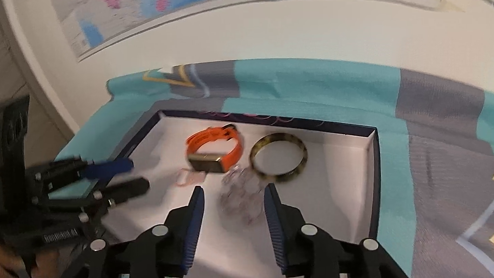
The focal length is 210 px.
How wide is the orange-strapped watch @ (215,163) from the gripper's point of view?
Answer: 62 mm
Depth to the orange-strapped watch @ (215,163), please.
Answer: 213 mm
